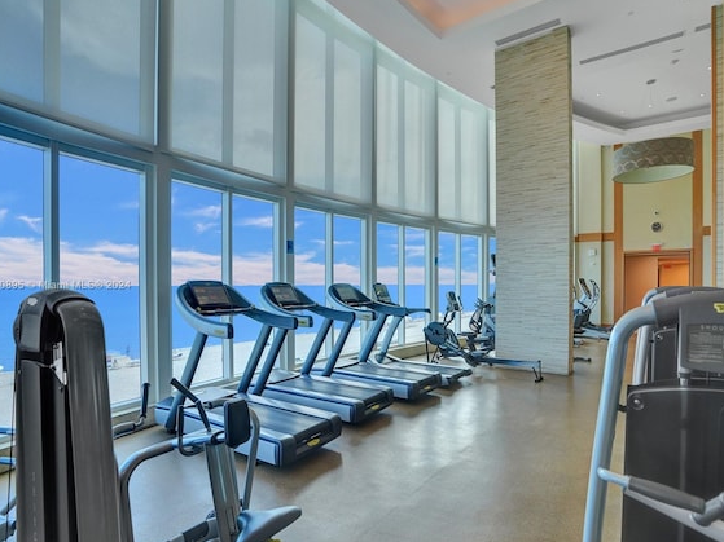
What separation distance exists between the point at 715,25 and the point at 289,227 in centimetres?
673

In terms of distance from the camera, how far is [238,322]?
492cm

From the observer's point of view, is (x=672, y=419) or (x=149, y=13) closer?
(x=672, y=419)

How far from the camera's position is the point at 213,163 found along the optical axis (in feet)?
17.9

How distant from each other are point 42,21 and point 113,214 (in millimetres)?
1746

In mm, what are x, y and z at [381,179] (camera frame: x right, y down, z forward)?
(391, -1777, 8404)

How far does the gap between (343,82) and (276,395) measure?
18.1ft

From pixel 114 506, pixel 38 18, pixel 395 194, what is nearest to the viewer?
pixel 114 506

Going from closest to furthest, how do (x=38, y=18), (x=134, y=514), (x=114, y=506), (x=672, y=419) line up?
1. (x=114, y=506)
2. (x=672, y=419)
3. (x=134, y=514)
4. (x=38, y=18)

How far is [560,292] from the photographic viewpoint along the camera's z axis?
6.86 metres

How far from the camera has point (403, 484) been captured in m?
3.14

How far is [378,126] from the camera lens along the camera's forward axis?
8411mm

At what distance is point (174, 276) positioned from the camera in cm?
520

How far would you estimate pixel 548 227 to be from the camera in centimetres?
705

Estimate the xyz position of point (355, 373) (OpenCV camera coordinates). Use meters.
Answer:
(-0.08, 1.47, 6.12)

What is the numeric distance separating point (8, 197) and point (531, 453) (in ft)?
16.6

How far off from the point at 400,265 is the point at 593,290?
551cm

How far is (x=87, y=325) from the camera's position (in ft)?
3.11

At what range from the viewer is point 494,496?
115 inches

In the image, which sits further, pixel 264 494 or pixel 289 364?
pixel 289 364

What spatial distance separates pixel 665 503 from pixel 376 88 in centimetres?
841

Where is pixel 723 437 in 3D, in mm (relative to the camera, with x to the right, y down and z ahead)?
(986, 456, 1115)
